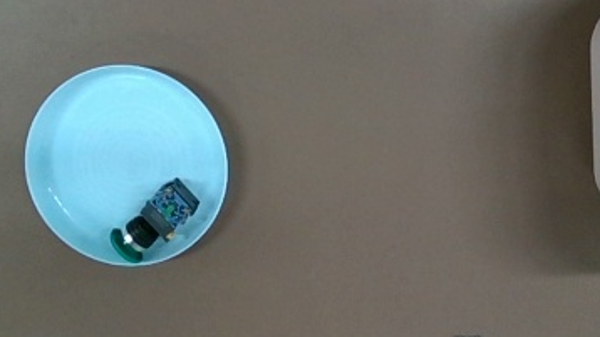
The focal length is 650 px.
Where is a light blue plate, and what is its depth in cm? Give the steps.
Pixel: (123, 129)
Opposite edges: (25, 165), (227, 165)
Size in pixels = 227 − 25 = 202 px
Physical size ≈ 18.5 cm
Distance = focal length × physical size ÷ size in pixels = 650 × 18.5 ÷ 202 = 59.5 cm
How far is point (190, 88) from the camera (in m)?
0.59
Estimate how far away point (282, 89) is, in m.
0.59
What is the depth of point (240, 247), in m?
0.61
